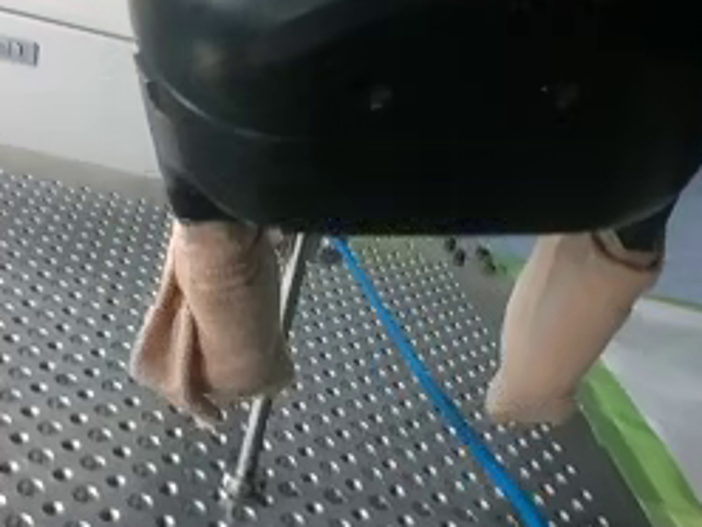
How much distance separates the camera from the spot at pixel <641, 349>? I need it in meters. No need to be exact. approximately 0.63 m
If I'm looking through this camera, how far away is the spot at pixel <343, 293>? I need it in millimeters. approximately 568 mm
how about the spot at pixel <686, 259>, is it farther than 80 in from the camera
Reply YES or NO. NO
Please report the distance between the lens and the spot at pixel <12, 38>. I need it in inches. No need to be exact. approximately 41 in
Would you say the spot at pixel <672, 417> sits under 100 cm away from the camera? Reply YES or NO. YES
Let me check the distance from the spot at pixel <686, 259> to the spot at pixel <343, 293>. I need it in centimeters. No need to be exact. approximately 46 cm
